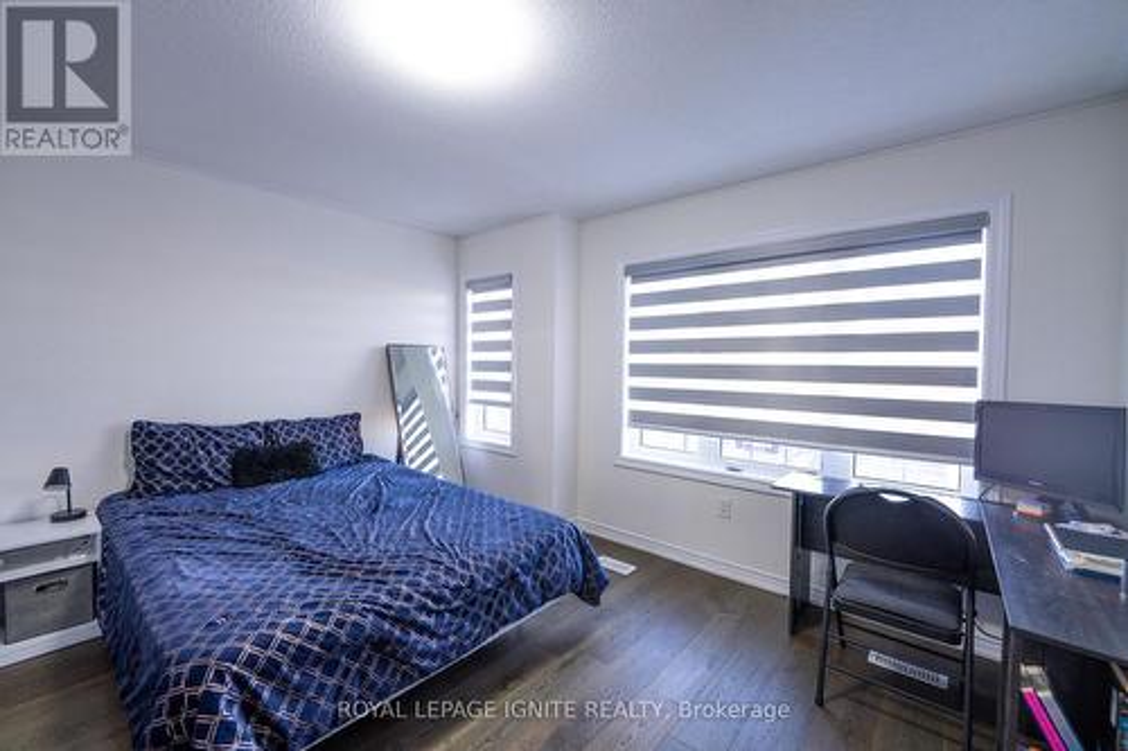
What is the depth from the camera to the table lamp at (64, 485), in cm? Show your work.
Edges: (58, 466), (70, 521)
Physical span parallel to the image plane ≈ 27.8 cm
Span in pixels = √((70 - 58)² + (521 - 466)²) = 56 px
Focal length ≈ 460 px
Depth = focal length × physical span / span in pixels = 460 × 27.8 / 56 = 228.4 cm
